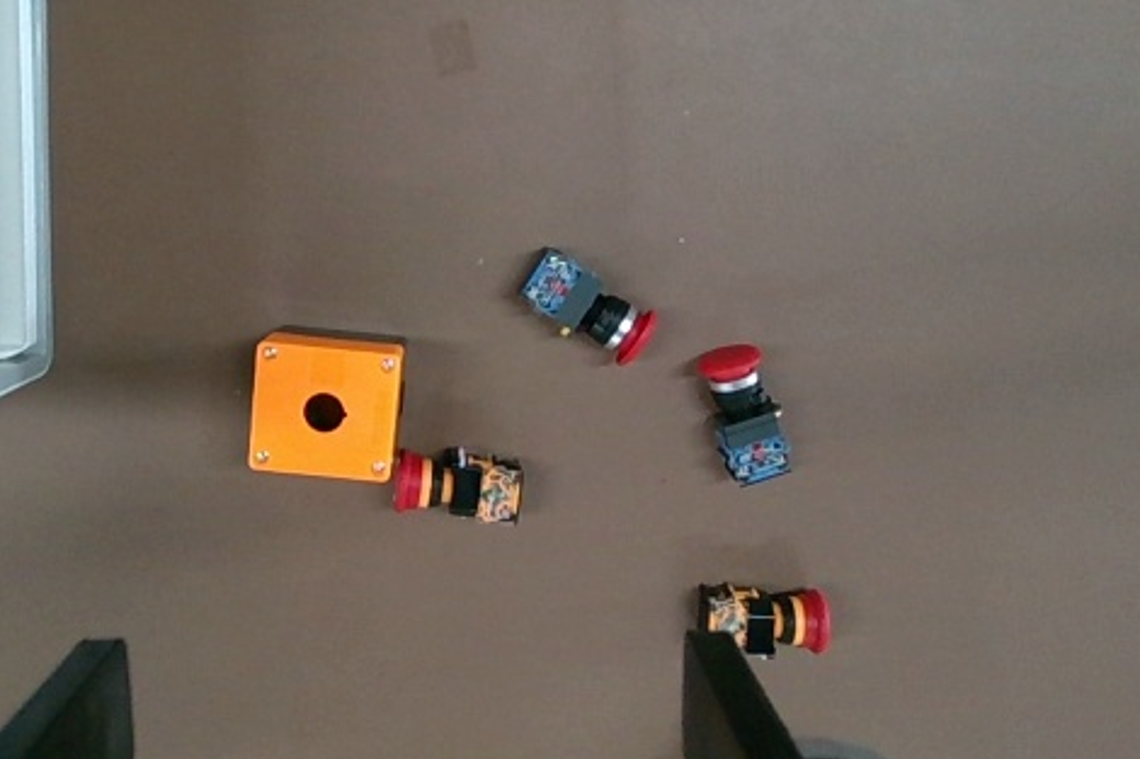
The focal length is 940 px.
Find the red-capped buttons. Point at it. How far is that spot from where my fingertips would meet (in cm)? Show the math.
Where the fingertips would meet: pixel (411, 657), depth ≈ 16.4 cm
Red-capped buttons: pixel (755, 619), depth ≈ 56.8 cm
Ahead = object depth - fingertip depth = 56.8 - 16.4 = 40.4 cm
Right of the fingertips ≈ 18.3 cm
Down from the fingertips ≈ 13.1 cm
Straight-line distance = √(ahead² + right² + down²) = √(40.4² + 18.3² + 13.1²) = 46.2 cm
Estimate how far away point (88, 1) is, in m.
0.536
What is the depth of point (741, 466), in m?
0.554
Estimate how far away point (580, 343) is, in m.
0.567
